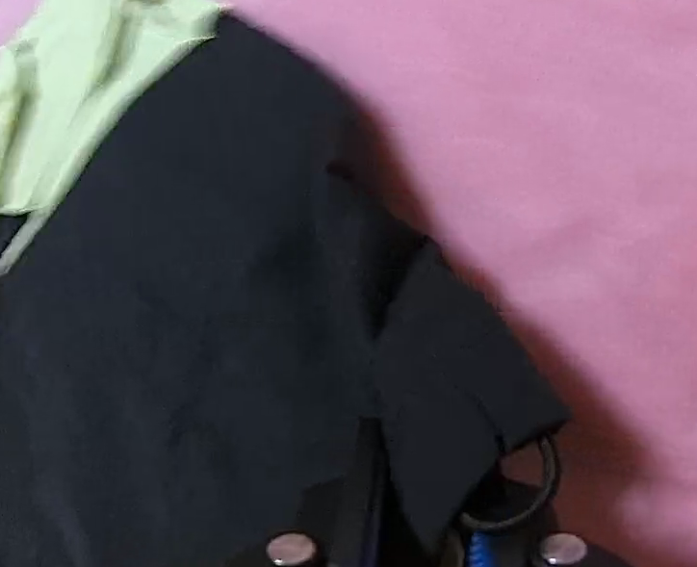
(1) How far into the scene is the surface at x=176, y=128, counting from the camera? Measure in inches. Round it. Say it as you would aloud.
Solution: Eight inches
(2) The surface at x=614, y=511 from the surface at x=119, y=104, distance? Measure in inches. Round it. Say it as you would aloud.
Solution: Ten inches
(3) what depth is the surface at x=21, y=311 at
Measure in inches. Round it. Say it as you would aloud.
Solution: Eleven inches
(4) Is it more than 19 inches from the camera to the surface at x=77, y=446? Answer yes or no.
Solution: No
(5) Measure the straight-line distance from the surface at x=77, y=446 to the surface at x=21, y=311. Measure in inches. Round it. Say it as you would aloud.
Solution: Four inches
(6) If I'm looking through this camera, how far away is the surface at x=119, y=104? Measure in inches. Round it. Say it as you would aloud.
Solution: Ten inches
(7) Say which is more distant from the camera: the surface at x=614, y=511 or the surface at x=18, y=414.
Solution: The surface at x=18, y=414
